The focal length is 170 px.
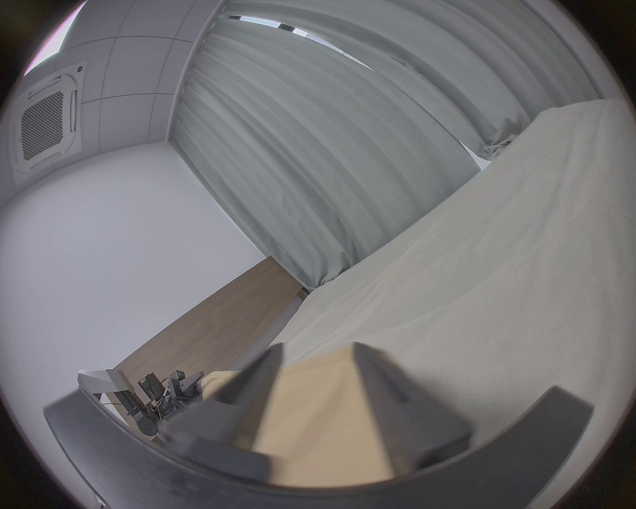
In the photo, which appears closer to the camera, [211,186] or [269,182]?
[269,182]

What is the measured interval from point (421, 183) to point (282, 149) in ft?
2.84

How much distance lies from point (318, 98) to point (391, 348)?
116.4cm

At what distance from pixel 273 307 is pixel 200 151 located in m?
1.59

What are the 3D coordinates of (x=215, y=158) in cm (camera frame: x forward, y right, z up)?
(126.4, -90.3, 85.8)

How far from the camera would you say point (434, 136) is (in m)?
0.62

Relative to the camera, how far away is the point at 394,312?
373 millimetres

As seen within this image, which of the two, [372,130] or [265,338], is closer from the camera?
[372,130]

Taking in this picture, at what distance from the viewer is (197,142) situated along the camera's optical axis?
1.27 meters

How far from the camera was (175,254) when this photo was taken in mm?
1026

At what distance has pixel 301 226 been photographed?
3.993 feet

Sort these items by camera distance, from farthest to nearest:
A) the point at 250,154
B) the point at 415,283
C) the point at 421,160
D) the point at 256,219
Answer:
the point at 256,219
the point at 250,154
the point at 421,160
the point at 415,283

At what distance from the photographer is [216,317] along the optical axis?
930mm

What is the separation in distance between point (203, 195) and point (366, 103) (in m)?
1.58

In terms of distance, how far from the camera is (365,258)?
41.13 inches

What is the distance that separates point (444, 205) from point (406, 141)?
362 millimetres

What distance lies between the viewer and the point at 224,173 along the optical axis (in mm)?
1290

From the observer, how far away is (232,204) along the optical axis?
138.6 centimetres

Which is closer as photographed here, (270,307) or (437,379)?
(437,379)

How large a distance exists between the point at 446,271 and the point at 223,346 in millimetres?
1107

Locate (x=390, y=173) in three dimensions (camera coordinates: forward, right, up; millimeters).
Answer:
(807, 381, 428)

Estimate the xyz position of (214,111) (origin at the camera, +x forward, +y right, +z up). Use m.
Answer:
(1.041, -0.863, 1.201)

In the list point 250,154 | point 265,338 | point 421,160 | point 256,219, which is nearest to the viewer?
point 421,160
